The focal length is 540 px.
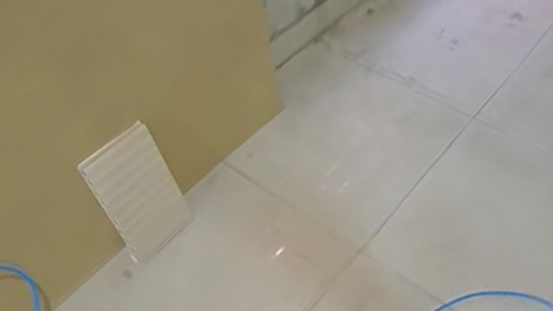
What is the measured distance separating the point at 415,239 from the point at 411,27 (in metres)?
1.14

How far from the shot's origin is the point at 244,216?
1.80m

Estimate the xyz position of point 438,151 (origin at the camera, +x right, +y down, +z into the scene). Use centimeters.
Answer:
(60.7, -1.5, 201.4)

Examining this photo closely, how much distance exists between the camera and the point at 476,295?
5.161 feet

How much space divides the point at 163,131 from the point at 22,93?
0.47 meters

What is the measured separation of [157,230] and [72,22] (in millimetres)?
697

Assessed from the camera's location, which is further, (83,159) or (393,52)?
(393,52)

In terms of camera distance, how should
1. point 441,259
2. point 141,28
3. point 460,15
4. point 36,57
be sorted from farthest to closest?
point 460,15
point 441,259
point 141,28
point 36,57

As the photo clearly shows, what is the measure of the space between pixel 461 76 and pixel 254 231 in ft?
3.75

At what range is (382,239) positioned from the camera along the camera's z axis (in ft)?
5.67

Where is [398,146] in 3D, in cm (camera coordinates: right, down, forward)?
(46.1, -3.4, 203.2)

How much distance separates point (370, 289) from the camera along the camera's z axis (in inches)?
63.09

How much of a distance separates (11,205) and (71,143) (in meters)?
0.22

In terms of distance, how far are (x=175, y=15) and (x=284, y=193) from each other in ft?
2.33

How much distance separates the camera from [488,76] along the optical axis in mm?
2267

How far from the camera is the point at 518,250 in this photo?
168.0 cm

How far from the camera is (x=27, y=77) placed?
1.29 meters

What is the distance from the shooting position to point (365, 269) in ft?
5.42

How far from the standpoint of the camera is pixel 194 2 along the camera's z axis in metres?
1.50

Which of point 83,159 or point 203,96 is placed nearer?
point 83,159

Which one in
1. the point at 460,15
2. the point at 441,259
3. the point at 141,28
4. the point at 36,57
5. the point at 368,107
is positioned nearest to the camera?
the point at 36,57

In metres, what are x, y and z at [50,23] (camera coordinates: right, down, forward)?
(-0.541, -0.315, 1.289)

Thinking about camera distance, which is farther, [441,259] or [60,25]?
[441,259]
